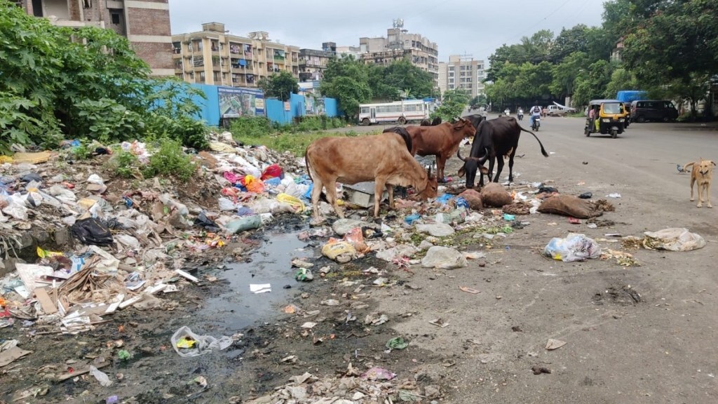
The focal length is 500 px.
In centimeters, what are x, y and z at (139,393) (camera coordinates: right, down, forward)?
(-154, 134, 351)

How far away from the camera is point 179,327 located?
4.62 metres

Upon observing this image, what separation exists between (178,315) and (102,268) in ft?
5.10

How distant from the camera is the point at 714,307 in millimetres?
4309

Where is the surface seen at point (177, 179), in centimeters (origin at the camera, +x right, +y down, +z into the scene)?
(-338, -41, 929)

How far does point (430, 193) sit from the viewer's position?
9219mm

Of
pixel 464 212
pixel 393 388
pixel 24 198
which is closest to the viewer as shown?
pixel 393 388

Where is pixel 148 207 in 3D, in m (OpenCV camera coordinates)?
(-3.38, 0.10, 8.02)

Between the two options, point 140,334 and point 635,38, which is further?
point 635,38

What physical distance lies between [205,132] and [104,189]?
496 cm

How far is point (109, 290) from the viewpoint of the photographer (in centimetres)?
540

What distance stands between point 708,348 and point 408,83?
72092 mm

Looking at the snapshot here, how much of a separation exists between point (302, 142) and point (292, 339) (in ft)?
54.1

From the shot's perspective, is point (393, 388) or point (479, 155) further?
point (479, 155)

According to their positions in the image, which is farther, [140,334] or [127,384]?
[140,334]

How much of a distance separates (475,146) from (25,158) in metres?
8.74

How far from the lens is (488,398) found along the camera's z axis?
10.6ft

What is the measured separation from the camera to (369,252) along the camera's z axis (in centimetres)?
673

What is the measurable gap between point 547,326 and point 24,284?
5.33m

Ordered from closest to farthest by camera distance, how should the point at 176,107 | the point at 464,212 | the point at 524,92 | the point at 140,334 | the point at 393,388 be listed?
the point at 393,388 < the point at 140,334 < the point at 464,212 < the point at 176,107 < the point at 524,92

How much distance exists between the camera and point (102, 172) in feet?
28.9

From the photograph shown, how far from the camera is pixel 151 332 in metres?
4.54

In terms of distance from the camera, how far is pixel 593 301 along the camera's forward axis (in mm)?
4594
